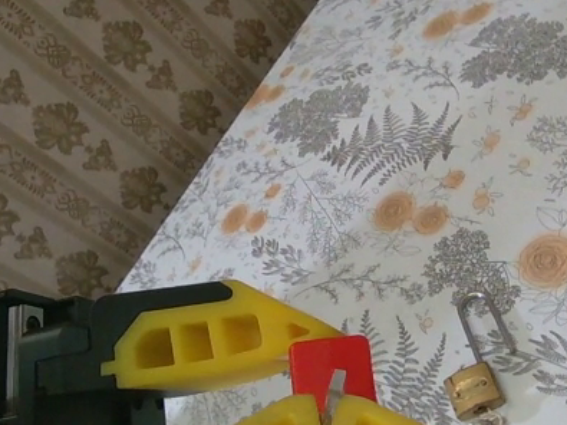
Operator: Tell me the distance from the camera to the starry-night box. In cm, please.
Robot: Not in this picture
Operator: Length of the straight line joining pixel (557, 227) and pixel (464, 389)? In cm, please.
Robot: 12.7
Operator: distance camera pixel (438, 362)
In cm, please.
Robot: 36.7
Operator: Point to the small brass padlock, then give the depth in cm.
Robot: (475, 385), 32.8 cm
